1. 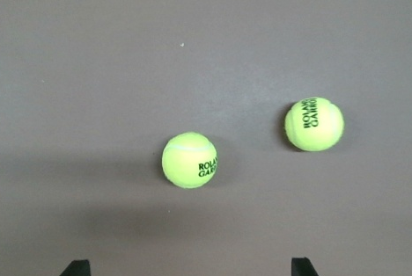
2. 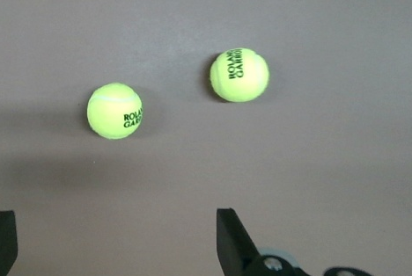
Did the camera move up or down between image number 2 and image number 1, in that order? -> Up
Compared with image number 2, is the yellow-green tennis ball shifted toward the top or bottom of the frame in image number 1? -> Bottom
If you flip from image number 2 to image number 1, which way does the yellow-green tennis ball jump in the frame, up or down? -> Down
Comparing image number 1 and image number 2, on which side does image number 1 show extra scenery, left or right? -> Left
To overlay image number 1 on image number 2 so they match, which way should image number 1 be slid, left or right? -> Left
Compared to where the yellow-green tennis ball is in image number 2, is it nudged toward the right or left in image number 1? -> Right
